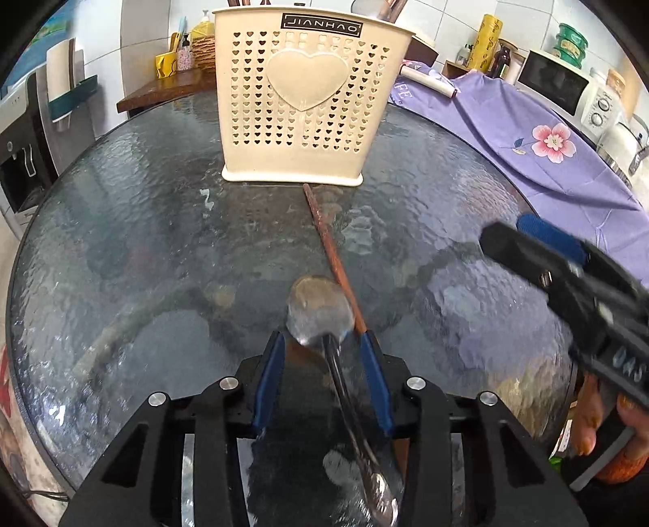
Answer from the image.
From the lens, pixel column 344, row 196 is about 22 centimetres away.
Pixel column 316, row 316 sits 13 centimetres from the camera.
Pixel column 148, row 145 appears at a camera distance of 24 centimetres.
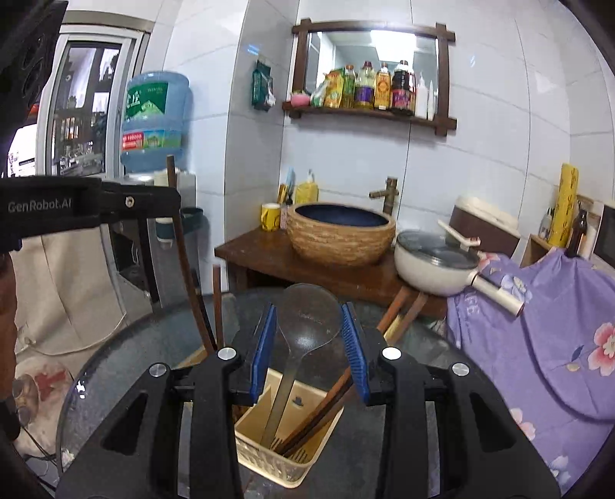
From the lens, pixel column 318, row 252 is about 72 centimetres away.
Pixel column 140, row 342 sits 36 centimetres from the camera.
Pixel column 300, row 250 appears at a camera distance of 77 centimetres.
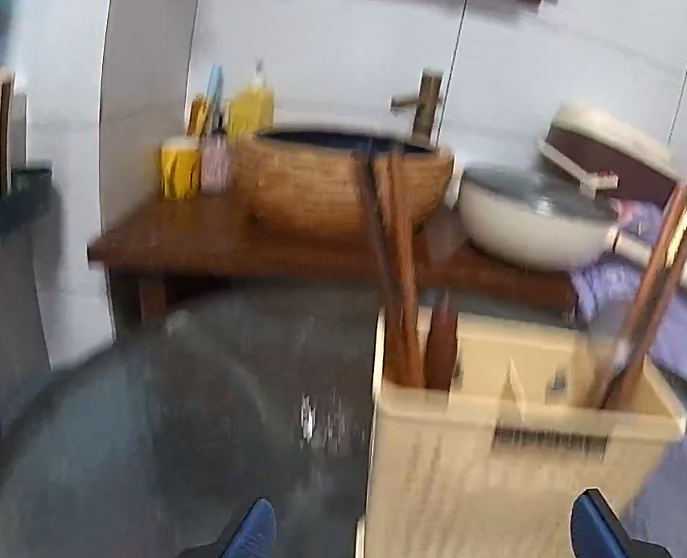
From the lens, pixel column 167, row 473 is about 33 centimetres away.
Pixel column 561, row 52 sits 100 centimetres from the camera.
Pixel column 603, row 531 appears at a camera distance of 8 centimetres.
